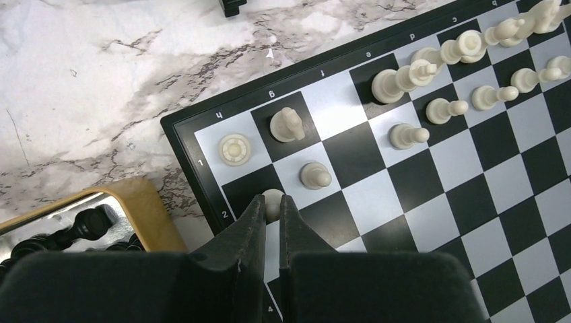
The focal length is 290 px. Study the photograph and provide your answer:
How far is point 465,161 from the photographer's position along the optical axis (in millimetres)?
190

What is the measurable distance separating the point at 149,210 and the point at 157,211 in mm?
12

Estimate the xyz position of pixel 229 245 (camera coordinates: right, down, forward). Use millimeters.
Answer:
(-17, 23, 83)

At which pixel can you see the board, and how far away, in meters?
(192, 151), 0.160 meters

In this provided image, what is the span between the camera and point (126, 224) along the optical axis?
16.7cm

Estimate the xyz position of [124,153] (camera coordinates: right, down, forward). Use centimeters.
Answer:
(-9.5, -0.7, 16.9)

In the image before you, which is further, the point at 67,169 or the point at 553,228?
the point at 553,228

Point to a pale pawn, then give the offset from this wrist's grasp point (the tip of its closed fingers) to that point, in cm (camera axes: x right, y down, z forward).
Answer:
[272,196], offset (-0.1, -0.1, 1.2)

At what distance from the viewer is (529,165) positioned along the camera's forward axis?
0.199 metres

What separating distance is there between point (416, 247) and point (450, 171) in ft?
0.178

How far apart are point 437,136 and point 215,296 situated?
177 millimetres

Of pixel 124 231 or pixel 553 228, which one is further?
pixel 553 228

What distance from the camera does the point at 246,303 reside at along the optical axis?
0.221 ft

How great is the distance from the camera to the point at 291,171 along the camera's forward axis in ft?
0.556

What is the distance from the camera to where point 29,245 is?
0.151 metres

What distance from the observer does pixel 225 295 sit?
51 millimetres

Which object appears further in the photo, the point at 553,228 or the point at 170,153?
the point at 553,228

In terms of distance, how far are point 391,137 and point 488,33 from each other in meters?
0.078

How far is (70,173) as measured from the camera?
0.164 meters
